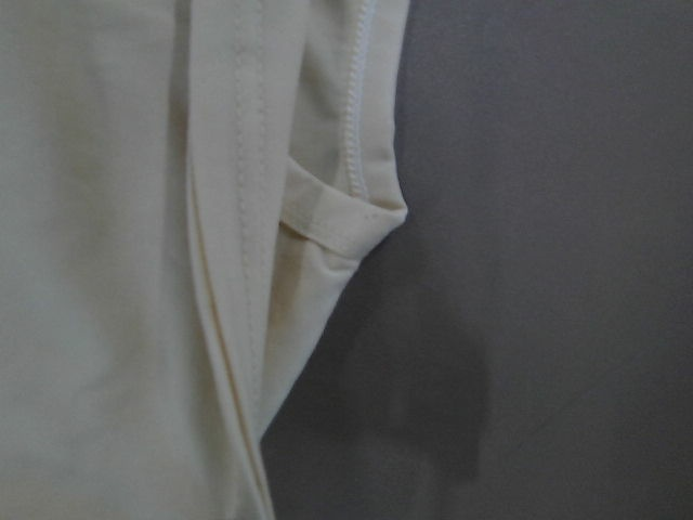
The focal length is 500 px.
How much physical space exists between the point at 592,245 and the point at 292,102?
0.116 m

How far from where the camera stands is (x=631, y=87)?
18.0 centimetres

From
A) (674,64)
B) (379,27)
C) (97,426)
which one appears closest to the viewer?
(97,426)

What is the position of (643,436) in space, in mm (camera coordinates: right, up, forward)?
(108, -65, 183)

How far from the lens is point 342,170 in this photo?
159 millimetres

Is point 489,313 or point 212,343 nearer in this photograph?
point 212,343

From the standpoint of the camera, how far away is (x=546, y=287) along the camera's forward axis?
176 mm

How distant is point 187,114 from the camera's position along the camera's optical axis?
14.8cm

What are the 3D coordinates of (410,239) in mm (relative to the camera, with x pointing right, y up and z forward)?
(21, 6, 167)

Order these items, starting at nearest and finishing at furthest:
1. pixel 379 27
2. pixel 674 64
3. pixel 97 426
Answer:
pixel 97 426 → pixel 379 27 → pixel 674 64

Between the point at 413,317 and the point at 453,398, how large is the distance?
0.031 meters

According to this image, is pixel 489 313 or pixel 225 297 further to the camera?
pixel 489 313

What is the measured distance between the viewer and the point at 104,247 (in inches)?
5.66

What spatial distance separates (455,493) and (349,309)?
0.241 feet

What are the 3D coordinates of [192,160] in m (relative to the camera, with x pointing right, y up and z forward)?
(-0.045, 0.028, 0.144)

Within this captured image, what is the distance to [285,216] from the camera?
0.155 metres

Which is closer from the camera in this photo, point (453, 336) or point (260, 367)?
point (260, 367)

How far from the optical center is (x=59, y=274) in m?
0.141

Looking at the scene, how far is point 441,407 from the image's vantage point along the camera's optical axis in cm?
16.9

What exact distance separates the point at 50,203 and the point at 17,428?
0.062 m

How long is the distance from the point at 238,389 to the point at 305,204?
58mm

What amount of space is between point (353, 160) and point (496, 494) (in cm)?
12.4

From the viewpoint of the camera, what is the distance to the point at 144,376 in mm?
144
